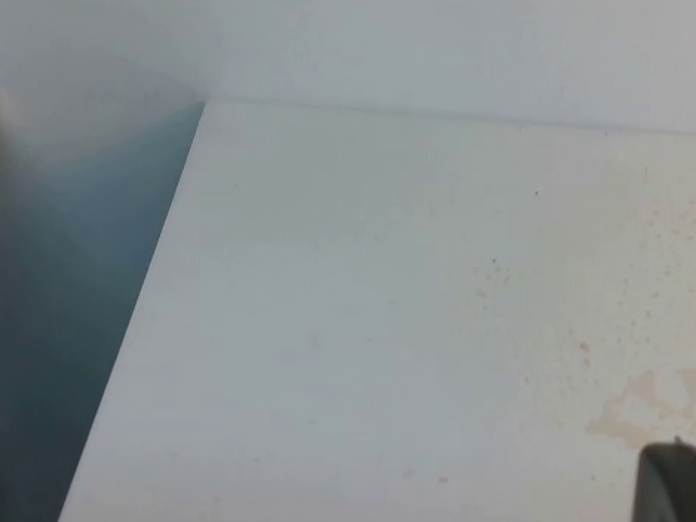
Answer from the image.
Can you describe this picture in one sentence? A mostly bare white surface with brownish spots and a tan patch towards the right, next to a shadowed blue-grey area on the left, with a dark rounded object poking in at the bottom right corner.
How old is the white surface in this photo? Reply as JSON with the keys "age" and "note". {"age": null, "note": "The photo doesn't show how old the surface is, so I can't tell."}
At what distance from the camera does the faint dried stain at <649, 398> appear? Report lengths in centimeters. 40.0 cm
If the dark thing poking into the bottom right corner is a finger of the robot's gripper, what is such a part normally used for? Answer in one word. Grasping
